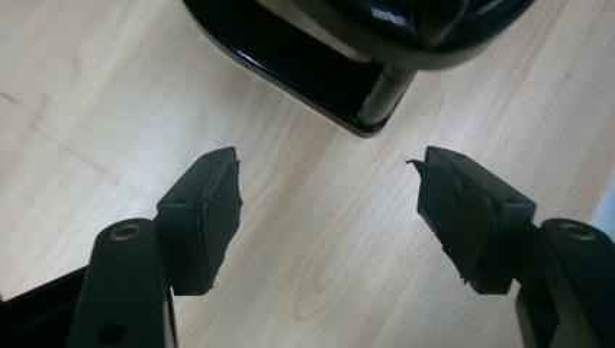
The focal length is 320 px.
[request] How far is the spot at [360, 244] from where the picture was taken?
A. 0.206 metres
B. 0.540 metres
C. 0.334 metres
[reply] A
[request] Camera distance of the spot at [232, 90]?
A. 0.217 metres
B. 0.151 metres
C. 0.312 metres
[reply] A
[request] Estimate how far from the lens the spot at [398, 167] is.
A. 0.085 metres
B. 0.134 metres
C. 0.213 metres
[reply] C
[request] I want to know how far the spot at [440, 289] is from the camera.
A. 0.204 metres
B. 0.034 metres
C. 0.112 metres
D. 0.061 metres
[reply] A
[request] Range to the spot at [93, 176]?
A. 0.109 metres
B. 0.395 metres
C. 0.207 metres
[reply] C
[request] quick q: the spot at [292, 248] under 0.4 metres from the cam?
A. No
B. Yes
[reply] B
